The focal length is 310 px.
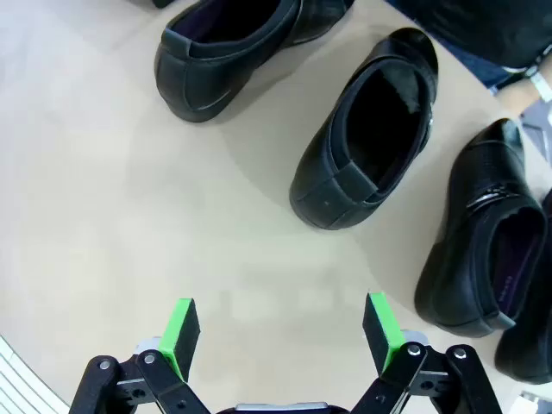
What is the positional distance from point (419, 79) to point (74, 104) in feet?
1.034

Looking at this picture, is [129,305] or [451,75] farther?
[451,75]

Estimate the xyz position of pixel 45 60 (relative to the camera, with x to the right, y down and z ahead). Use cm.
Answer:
(-26.6, -17.5, 25.6)

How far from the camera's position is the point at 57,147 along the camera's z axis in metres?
0.247

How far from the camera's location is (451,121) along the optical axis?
12.53 inches

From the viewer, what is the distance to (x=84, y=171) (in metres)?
0.249

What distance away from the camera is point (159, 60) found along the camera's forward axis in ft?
0.653

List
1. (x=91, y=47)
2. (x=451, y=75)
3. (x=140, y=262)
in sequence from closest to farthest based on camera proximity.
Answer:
(x=140, y=262), (x=91, y=47), (x=451, y=75)

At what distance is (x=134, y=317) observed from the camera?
0.779 ft

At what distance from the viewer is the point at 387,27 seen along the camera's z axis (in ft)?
1.071

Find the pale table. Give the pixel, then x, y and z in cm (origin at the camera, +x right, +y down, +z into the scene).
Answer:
(104,216), at (-15.1, 0.3, 24.6)

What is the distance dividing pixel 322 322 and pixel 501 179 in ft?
0.708

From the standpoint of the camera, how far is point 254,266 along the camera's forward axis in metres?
0.260

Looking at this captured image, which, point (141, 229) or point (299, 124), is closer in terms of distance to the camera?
point (141, 229)

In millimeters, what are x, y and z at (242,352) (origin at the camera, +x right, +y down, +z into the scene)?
(-30, 117, 247)

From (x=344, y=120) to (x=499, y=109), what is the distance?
1.019 ft

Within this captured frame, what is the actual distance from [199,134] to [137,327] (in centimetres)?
17.7

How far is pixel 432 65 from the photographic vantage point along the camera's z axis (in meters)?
0.282
